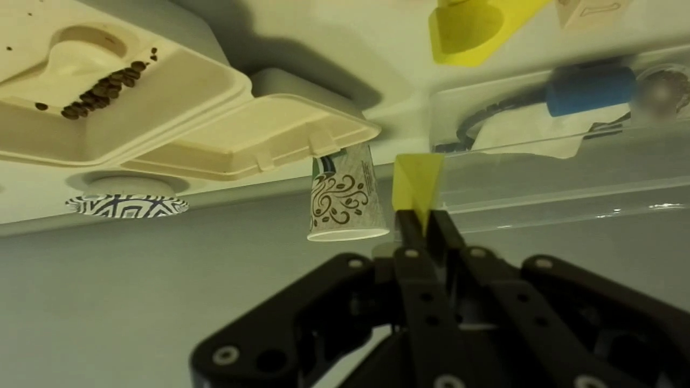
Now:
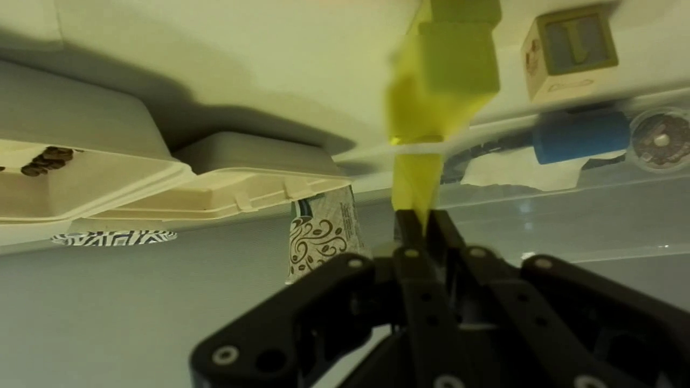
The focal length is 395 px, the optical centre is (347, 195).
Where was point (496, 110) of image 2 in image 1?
[517, 62]
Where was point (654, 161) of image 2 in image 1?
[656, 114]
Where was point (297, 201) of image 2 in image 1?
[320, 158]
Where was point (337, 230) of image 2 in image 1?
[359, 185]
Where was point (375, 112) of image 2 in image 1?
[410, 56]
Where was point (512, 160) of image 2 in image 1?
[525, 118]
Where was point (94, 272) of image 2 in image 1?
[94, 252]
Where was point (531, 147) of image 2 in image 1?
[544, 103]
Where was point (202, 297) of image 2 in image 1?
[206, 275]
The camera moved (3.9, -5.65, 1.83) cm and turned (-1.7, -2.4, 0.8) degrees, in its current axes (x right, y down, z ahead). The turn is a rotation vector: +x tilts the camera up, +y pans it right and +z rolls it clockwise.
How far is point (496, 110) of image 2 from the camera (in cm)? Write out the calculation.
Match in image 1: (517, 62)
Lens distortion: small
Corrected for the turn = (517, 62) rotated by (1.7, 2.4, -0.8) degrees = (537, 44)
Disparity in y = 44 - 110 = -66 px
Pixels from centre = 44 - 195 = -151 px
Depth = (focal length * move down - pixels from centre * move ahead) / disparity = (395 * (-5.65) - (-151) * 1.83) / (-66) = (-2231.75 - (-276.33)) / (-66) = -1955.42 / (-66) = 29.6 cm
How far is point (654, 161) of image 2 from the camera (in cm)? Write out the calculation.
Match in image 1: (656, 114)
Lens distortion: small
Corrected for the turn = (656, 114) rotated by (1.7, 2.4, -0.8) degrees = (685, 94)
Disparity in y = 94 - 161 = -67 px
Pixels from centre = 94 - 195 = -101 px
Depth = (focal length * move down - pixels from centre * move ahead) / disparity = (395 * (-5.65) - (-101) * 1.83) / (-67) = (-2231.75 - (-184.83)) / (-67) = -2046.92 / (-67) = 30.6 cm
